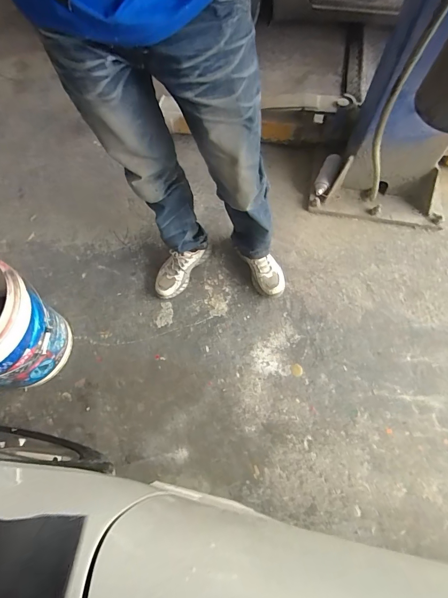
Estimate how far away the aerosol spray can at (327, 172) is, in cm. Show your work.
Endpoints: (335, 154), (317, 196)
Physical size ≈ 18.0 cm
Apparent size = sqrt((335 - 317)^2 + (196 - 154)^2) = 46 px
Focal length ≈ 330 px
Distance from the camera = focal length * physical size / apparent size = 330 * 18.0 / 46 = 129.1 cm
